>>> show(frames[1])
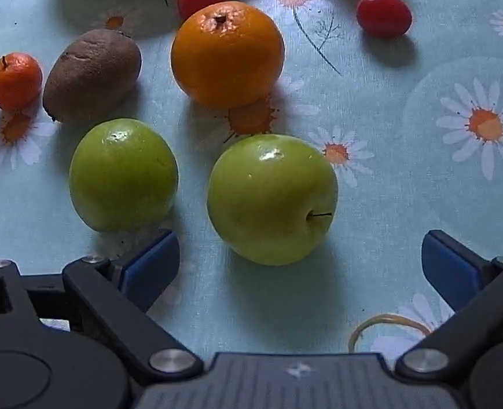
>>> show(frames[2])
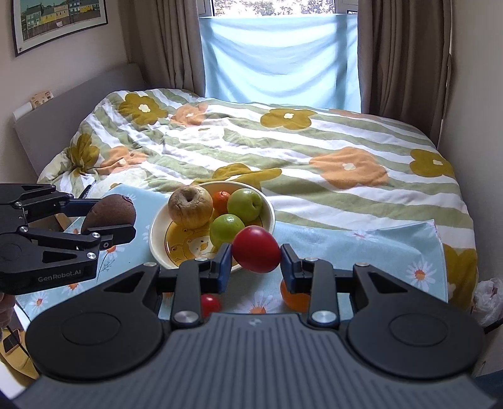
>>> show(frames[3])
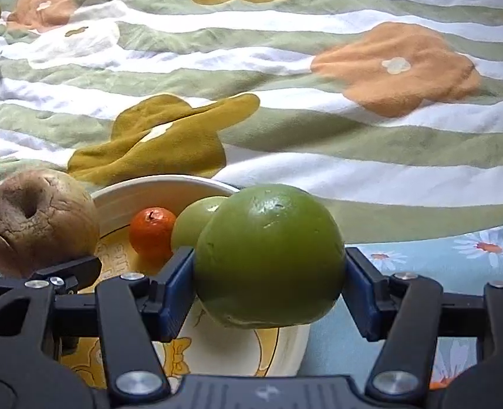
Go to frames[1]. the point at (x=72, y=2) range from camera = 294 mm.
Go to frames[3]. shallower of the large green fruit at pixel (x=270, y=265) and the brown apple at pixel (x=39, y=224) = The large green fruit.
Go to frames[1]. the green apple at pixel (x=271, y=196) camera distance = 162 mm.
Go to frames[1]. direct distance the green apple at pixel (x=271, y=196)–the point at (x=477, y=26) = 203 mm.
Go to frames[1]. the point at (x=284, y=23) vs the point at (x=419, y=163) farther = The point at (x=284, y=23).
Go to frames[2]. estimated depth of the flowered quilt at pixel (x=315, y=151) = 893 mm.
